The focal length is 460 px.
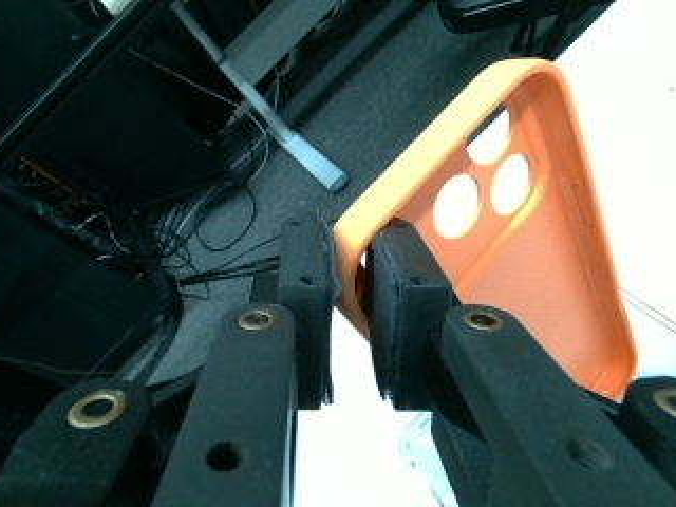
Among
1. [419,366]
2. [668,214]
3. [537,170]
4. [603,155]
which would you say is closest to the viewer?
[419,366]

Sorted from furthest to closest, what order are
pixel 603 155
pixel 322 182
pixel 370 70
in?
pixel 370 70
pixel 322 182
pixel 603 155

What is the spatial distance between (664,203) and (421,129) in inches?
43.98

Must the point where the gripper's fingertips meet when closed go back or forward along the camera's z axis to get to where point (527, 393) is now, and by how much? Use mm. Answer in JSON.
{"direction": "back", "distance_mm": 53}

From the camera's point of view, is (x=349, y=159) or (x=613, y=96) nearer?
(x=613, y=96)

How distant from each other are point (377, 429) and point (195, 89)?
4.974ft

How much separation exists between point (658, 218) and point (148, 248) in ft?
5.293

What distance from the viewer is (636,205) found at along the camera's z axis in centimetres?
25.1

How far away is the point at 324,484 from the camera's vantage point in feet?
0.862

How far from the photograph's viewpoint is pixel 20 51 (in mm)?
1206

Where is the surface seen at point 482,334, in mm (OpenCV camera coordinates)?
(22, 13, 72)

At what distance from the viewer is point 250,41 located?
1375 mm

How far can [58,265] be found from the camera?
1.161m

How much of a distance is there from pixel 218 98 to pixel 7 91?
62.9cm

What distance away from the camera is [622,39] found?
33.6 centimetres

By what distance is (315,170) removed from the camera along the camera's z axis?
1424 millimetres

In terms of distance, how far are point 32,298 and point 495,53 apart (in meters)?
1.404

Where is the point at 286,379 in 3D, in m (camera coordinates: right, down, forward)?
(-0.007, 0.017, 0.062)

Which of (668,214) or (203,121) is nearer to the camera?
(668,214)

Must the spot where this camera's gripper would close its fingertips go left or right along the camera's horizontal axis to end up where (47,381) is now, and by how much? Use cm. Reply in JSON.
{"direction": "left", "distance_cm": 72.8}

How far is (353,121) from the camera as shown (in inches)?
58.85

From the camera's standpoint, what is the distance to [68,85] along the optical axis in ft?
2.362

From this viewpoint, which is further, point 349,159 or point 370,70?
point 370,70

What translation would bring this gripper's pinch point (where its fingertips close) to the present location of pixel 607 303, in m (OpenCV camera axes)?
(0.089, 0.015, 0.052)

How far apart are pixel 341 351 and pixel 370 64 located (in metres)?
1.494

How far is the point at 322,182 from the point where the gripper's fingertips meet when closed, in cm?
130.5

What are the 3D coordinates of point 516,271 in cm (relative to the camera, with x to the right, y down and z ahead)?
(5.3, 0.5, 13.9)
